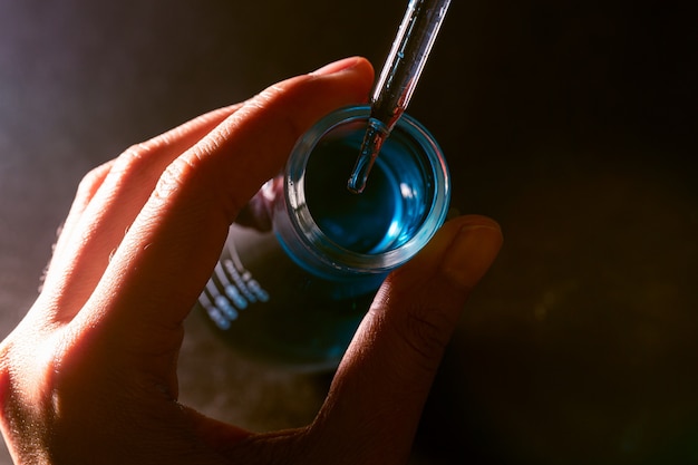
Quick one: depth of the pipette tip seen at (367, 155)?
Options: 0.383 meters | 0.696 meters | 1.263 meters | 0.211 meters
0.211 meters
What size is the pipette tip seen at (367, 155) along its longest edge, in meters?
0.018 meters
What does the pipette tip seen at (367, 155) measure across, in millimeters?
4 millimeters
